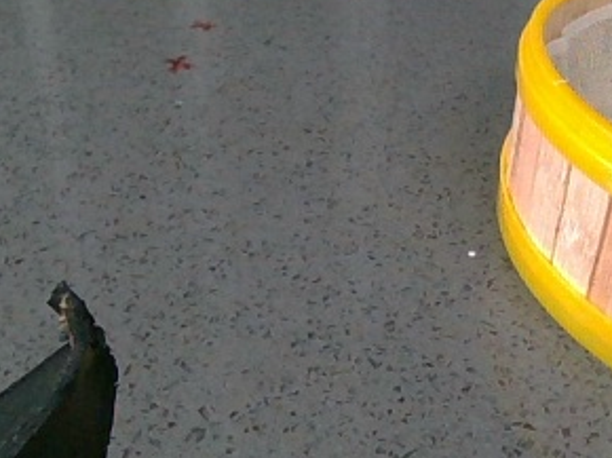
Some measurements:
depth at point (281, 235): 29.8 centimetres
camera range to point (357, 26): 45.4 centimetres
point (201, 36) z-depth: 44.1 centimetres
